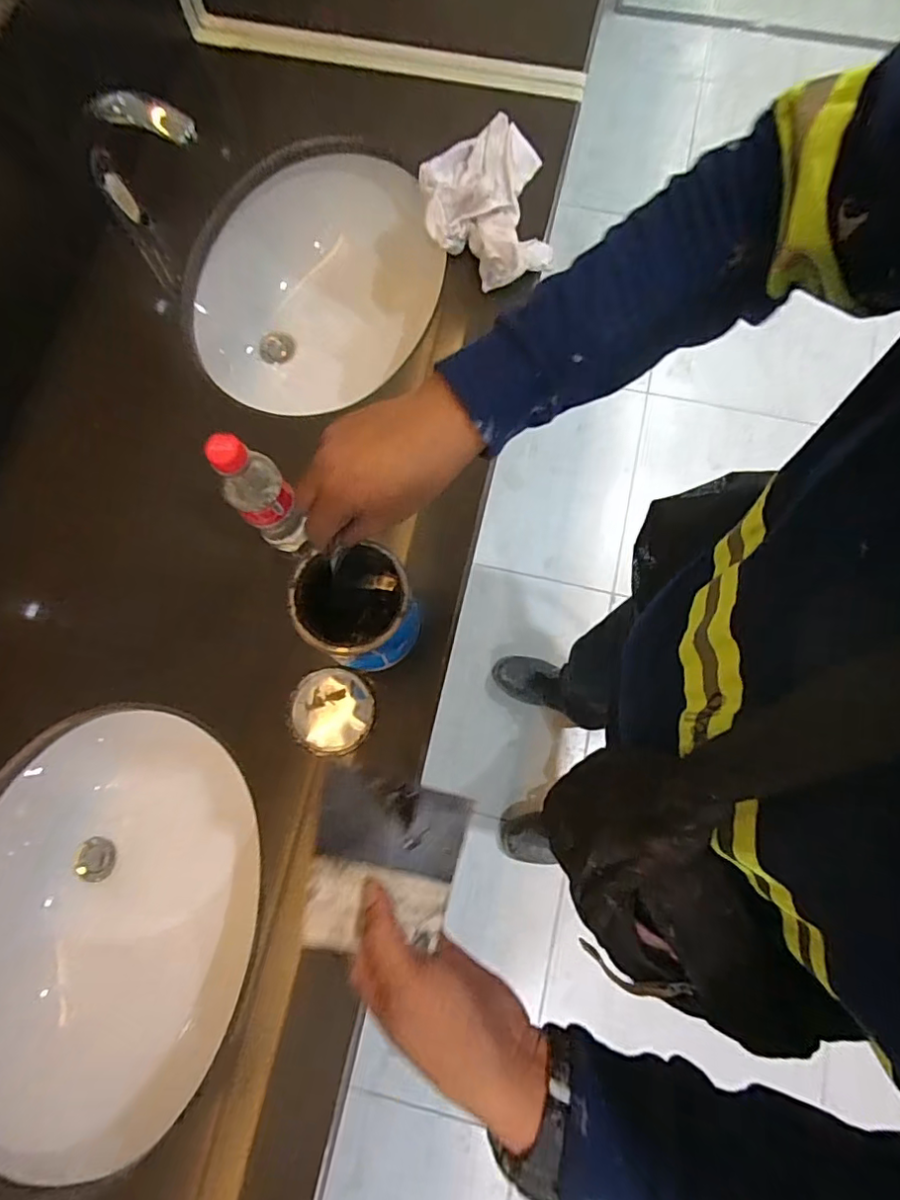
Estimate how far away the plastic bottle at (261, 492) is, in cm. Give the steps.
Edges: (207, 438), (306, 541)
True span ≈ 13.7 cm
Span in the image = √((306 − 207)² + (541 − 438)²) = 143 px
Focal length ≈ 560 px
Distance from the camera = focal length × true span ÷ span in the image = 560 × 13.7 ÷ 143 = 53.7 cm
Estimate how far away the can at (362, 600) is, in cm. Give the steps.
Edges: (288, 608), (420, 608)
True span ≈ 13.0 cm
Span in the image = 420 − 288 = 132 px
Distance from the camera = focal length × true span ÷ span in the image = 560 × 13.0 ÷ 132 = 55.2 cm
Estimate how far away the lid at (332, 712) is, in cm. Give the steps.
Edges: (332, 668), (332, 756)
True span ≈ 9.3 cm
Span in the image = 756 − 668 = 88 px
Distance from the camera = focal length × true span ÷ span in the image = 560 × 9.3 ÷ 88 = 59.2 cm
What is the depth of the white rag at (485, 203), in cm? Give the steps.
Edges: (455, 144), (541, 273)
True span ≈ 20.0 cm
Span in the image = √((541 − 455)² + (273 − 144)²) = 155 px
Distance from the camera = focal length × true span ÷ span in the image = 560 × 20.0 ÷ 155 = 72.3 cm
